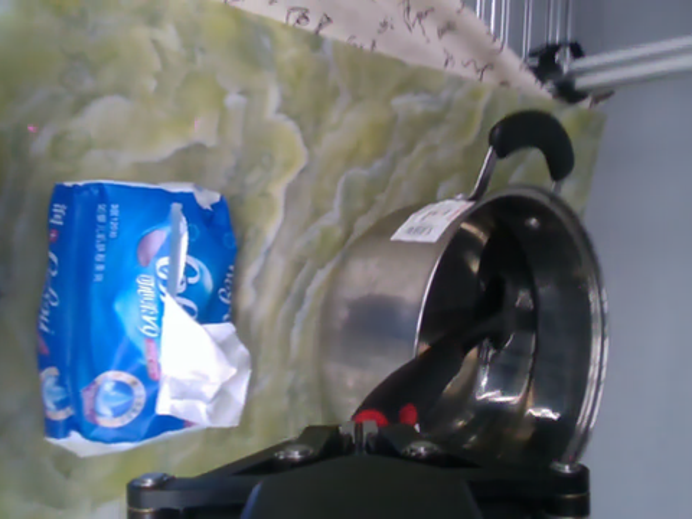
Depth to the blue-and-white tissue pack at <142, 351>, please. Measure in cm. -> approx. 35.8 cm
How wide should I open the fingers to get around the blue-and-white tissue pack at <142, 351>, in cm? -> approx. 10.8 cm
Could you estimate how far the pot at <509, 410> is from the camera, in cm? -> approx. 56.2 cm
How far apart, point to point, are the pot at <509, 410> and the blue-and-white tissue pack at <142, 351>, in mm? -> approx. 329 mm
